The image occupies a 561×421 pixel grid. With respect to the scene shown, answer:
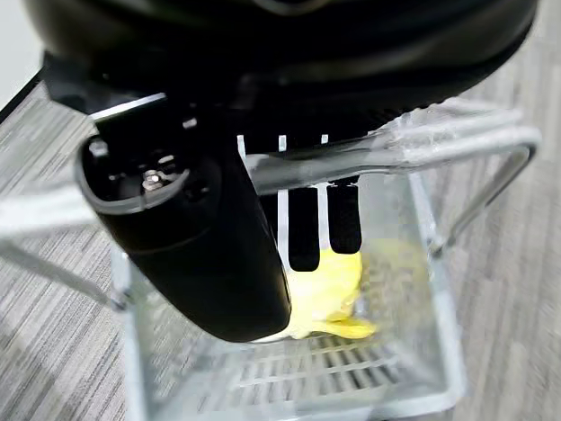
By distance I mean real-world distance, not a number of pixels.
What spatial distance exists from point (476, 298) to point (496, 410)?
204 mm

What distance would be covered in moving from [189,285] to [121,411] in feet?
2.615

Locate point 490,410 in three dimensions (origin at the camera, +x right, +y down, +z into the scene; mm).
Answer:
(384, 366, 475)

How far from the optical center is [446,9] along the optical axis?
4.7 centimetres

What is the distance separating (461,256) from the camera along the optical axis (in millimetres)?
620

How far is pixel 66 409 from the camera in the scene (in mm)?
662

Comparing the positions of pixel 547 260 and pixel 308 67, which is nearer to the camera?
pixel 308 67

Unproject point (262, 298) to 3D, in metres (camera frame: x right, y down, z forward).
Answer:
(-0.006, 0.026, 0.079)

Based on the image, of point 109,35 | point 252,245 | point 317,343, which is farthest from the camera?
point 317,343

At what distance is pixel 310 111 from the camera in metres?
0.063

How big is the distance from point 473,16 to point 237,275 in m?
0.072

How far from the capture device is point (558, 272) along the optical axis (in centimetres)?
55.6

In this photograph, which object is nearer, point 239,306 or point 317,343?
point 239,306

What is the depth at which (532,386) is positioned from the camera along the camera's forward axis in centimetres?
47.6

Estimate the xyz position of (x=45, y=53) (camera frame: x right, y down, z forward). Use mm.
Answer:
(-44, -29, 51)

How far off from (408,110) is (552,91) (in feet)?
3.548

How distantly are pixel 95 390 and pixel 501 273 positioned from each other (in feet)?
3.290

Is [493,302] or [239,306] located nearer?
[239,306]

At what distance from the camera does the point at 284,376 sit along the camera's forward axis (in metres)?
0.289

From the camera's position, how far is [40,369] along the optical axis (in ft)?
2.446

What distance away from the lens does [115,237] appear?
0.201 ft

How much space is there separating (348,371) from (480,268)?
1.618 ft

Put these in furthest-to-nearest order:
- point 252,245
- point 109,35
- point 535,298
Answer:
point 535,298 > point 252,245 > point 109,35
